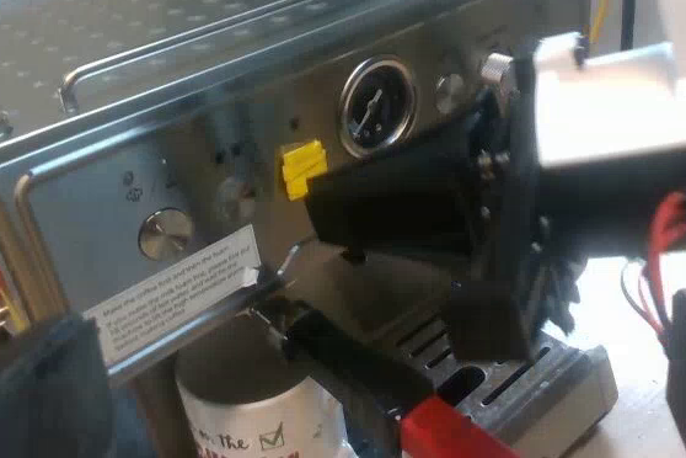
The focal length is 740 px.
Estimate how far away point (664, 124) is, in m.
0.199
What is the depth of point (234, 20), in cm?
29.9
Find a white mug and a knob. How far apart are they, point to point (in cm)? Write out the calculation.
White mug: pixel (252, 405), depth ≈ 35.3 cm
Knob: pixel (169, 229), depth ≈ 25.9 cm
Difference in the image plane ≈ 9.0 cm
Depth difference = 35.3 - 25.9 = 9.4 cm
Distance = √(difference in the image plane² + depth difference²) = √(9.0² + 9.4²) = 13.0 cm
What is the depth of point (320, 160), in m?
0.292
